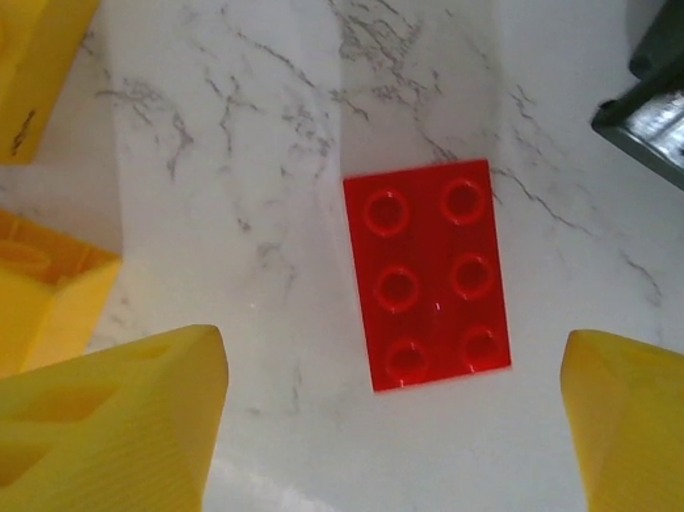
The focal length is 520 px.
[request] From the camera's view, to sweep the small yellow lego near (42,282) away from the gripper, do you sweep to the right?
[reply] no
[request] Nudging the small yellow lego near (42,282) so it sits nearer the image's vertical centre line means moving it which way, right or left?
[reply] right
